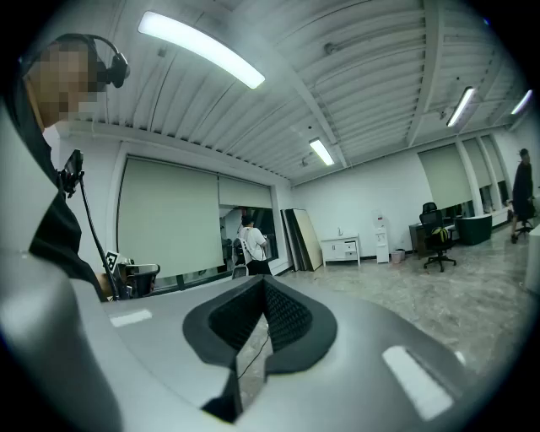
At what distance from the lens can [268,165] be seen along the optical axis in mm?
3360

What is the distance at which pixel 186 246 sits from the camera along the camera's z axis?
77.11 inches

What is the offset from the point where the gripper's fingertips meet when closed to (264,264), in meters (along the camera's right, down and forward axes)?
(-0.034, 0.788, 1.891)

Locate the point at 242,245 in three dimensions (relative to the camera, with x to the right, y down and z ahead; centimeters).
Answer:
(-41.0, 53.8, 208.1)

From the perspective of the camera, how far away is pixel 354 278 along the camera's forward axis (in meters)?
2.187

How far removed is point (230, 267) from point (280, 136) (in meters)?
2.843

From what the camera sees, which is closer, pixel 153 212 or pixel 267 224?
pixel 153 212

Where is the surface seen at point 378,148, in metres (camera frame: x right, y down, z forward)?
(3.080, -1.798, 2.639)

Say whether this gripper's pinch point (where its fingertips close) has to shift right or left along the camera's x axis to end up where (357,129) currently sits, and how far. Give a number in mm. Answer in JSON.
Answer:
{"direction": "right", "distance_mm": 1873}

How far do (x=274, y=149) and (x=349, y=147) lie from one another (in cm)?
193.0

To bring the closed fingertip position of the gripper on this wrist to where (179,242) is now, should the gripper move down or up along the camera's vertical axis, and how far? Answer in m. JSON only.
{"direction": "down", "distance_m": 0.449}

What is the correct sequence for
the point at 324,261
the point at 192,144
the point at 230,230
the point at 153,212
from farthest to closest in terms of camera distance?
1. the point at 324,261
2. the point at 230,230
3. the point at 192,144
4. the point at 153,212

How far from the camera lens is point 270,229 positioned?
388.3 centimetres

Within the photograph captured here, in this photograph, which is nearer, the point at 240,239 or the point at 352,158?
the point at 240,239

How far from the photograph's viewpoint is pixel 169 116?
1.330 meters

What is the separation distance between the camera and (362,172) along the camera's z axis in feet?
10.468

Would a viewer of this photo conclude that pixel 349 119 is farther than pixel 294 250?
No

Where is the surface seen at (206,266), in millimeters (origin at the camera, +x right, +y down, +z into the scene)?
(-1124, 987, 2138)

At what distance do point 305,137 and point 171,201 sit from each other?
2803 mm

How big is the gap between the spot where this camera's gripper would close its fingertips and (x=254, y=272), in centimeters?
203.0

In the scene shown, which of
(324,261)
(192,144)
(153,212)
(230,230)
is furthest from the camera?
(324,261)

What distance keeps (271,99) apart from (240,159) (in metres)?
1.616

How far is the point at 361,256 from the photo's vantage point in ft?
10.236

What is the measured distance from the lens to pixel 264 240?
2.283 meters

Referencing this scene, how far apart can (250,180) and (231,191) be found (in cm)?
75.1

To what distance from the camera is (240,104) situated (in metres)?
1.446

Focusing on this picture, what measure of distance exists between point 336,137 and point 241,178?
244.3cm
